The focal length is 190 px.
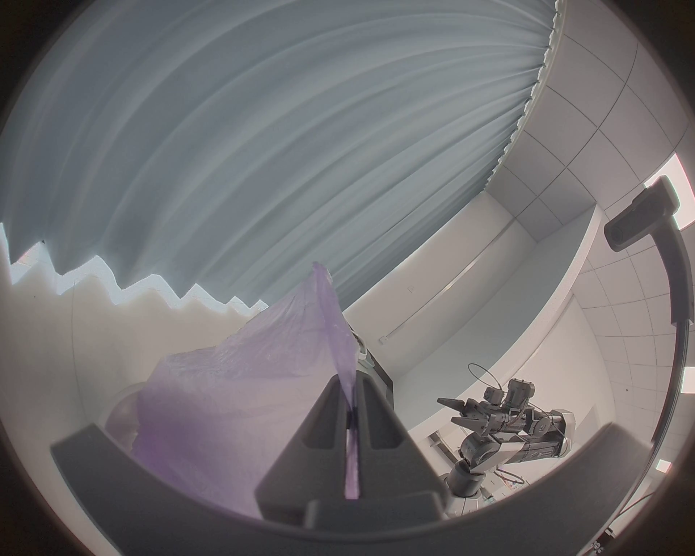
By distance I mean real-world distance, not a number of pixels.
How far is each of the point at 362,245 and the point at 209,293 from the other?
2.915 ft

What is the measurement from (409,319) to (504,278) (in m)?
1.29

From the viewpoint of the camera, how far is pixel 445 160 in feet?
3.00

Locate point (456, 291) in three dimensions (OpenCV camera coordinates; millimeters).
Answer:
(1284, 155, 2001)

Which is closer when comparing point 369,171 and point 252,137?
point 252,137

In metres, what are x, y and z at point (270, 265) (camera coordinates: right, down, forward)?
(-0.334, -0.056, 0.785)

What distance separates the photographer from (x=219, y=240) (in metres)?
0.50

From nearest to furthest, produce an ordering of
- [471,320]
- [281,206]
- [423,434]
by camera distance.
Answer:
[281,206] → [423,434] → [471,320]

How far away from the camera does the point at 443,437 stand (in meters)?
1.59

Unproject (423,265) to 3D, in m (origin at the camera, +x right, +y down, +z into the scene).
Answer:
(0.904, -0.153, 2.133)

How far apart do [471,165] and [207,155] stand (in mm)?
1694

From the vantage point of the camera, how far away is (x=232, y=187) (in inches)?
17.65

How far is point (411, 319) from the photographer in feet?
6.82

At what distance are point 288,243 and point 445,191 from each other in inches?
51.10

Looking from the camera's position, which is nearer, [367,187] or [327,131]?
[327,131]

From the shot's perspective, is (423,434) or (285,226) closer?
(285,226)

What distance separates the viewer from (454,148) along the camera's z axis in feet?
2.80

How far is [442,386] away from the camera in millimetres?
1191

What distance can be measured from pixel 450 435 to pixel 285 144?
9.096 ft

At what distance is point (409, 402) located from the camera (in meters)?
1.31

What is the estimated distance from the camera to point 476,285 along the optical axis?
1.94 metres

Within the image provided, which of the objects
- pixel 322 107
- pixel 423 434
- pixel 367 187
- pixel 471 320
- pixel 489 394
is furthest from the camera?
pixel 471 320

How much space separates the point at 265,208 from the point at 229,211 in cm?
10.9
